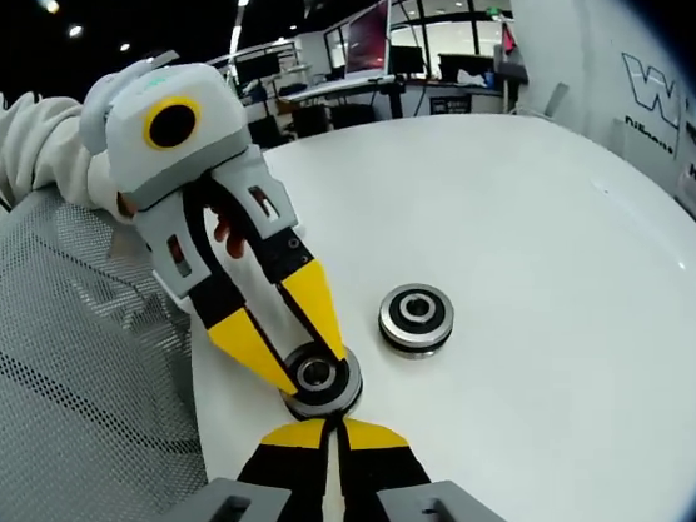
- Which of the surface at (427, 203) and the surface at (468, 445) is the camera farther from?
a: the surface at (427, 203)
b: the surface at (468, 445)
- a: the surface at (427, 203)
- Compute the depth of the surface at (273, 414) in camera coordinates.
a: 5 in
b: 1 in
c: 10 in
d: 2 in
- a: 5 in
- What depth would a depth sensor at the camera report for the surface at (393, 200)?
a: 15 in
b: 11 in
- b: 11 in
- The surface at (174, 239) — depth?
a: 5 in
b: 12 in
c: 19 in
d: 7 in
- a: 5 in
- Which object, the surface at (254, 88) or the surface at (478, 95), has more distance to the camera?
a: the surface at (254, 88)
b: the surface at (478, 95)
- a: the surface at (254, 88)
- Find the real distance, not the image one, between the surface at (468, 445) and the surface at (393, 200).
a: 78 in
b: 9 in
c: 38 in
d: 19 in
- b: 9 in
